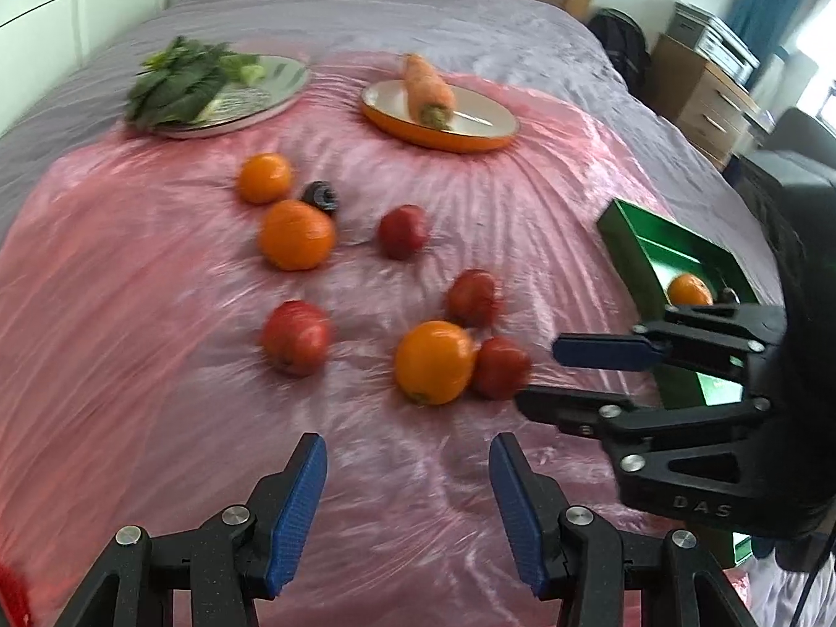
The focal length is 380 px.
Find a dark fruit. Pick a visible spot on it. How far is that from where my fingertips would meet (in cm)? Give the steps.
Where the fingertips would meet: at (403, 443), depth ≈ 13.1 cm
Dark fruit: at (472, 296), depth ≈ 20.3 cm
Ahead = object depth − fingertip depth = 20.3 − 13.1 = 7.2 cm
Right of the fingertips ≈ 3.7 cm
Down from the fingertips ≈ -6.0 cm
Total distance = √(ahead² + right² + down²) = √(7.2² + 3.7² + (-6.0)²) = 10.1 cm
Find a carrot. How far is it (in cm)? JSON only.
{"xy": [428, 96], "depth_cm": 30.2}
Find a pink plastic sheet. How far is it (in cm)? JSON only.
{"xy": [112, 394], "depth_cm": 14.4}
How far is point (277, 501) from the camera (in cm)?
8.1
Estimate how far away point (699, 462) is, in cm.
8.7
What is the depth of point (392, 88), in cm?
36.0
